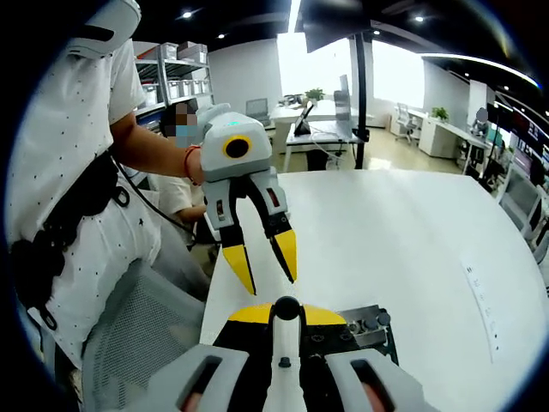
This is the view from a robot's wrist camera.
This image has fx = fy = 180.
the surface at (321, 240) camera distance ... 15.5 inches
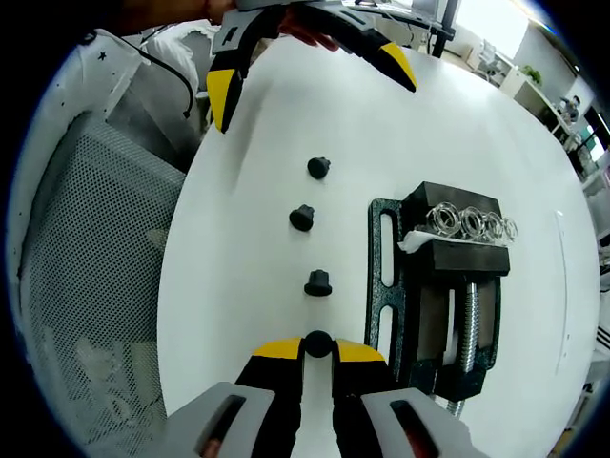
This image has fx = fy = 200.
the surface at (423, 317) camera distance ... 4.4 inches
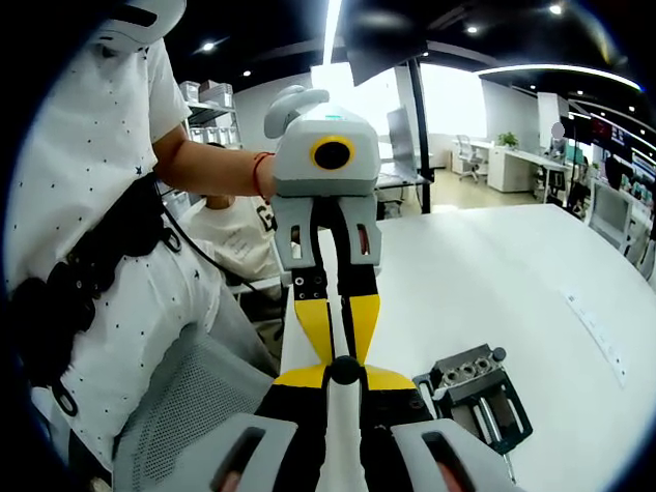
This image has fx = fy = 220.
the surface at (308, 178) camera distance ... 5.9 inches
